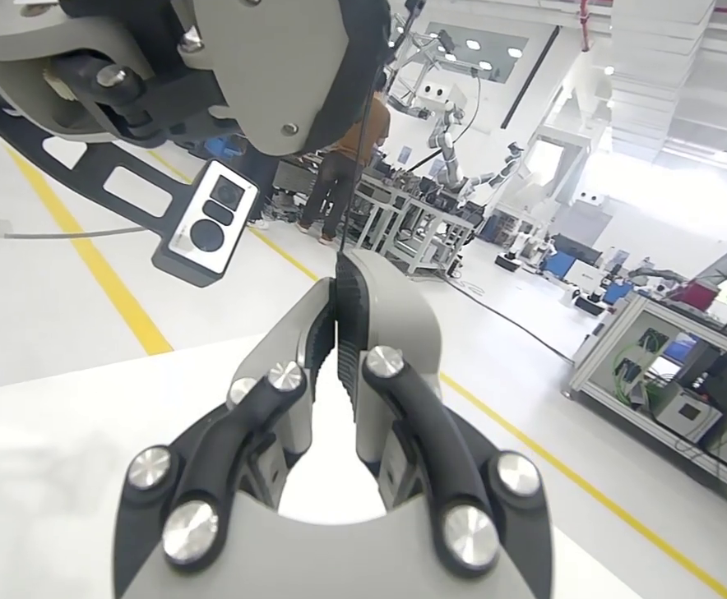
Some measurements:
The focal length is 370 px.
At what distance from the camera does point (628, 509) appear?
Close to 194.9 centimeters.
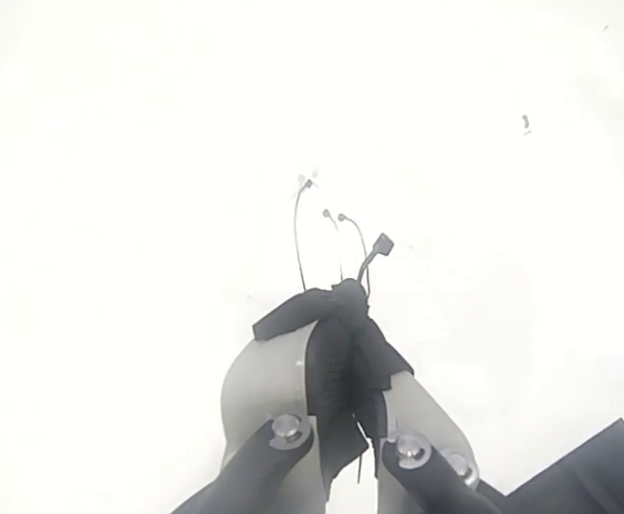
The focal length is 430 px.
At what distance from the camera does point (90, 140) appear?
Close to 30.3 centimeters.
